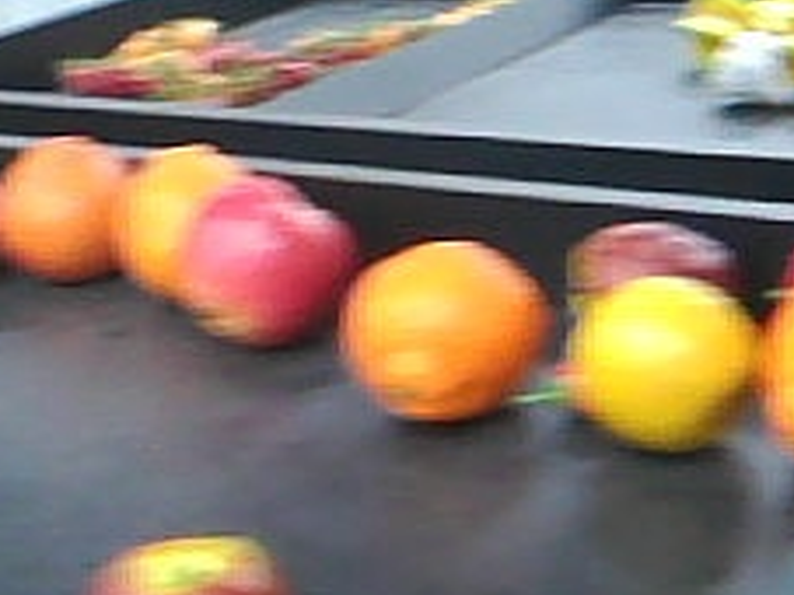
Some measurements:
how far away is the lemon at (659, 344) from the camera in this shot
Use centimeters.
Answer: 77.1cm
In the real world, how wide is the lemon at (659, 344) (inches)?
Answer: 3.3in
